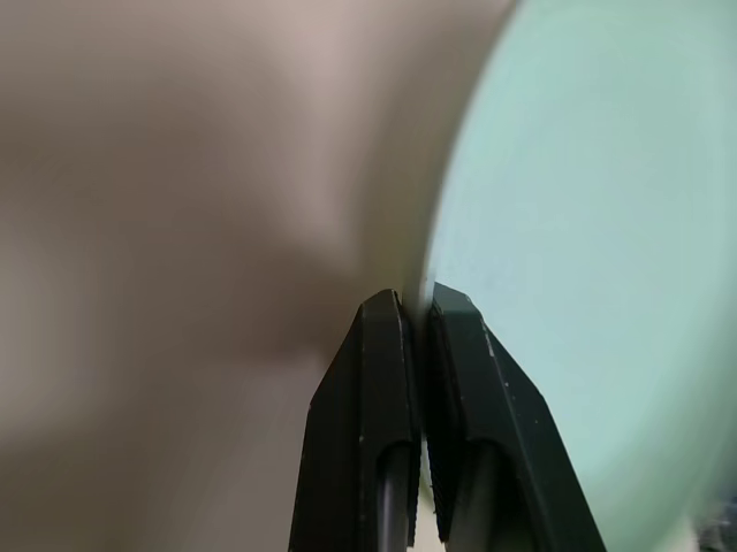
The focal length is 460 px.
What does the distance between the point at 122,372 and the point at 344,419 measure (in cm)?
4.2

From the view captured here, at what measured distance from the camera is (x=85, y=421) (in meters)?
0.074

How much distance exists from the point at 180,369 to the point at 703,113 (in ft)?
0.610

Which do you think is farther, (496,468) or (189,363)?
(189,363)

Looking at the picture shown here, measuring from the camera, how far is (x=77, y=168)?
78mm

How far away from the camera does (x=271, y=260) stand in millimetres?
99

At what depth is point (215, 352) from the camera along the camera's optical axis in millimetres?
87

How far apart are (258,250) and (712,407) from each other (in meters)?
0.185

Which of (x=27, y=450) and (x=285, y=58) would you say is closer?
(x=27, y=450)

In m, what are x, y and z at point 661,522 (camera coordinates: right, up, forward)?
(0.102, -0.085, 0.153)

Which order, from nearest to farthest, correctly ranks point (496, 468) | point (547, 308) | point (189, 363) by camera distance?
point (496, 468) < point (189, 363) < point (547, 308)

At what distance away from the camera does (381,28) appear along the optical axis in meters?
0.115

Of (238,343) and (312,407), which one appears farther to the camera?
(238,343)

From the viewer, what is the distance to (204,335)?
87 mm

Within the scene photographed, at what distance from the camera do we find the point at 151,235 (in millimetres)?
85

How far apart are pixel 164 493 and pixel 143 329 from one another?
0.094ft

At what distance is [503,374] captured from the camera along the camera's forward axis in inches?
2.71

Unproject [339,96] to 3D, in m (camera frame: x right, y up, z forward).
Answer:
(-0.006, 0.044, 0.112)

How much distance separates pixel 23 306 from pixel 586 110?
0.454ft

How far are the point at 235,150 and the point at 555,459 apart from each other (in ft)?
0.269

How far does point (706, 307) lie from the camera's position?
0.180 m

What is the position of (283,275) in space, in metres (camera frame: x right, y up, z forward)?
(-0.017, 0.000, 0.101)

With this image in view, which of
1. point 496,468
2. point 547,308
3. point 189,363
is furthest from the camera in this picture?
point 547,308
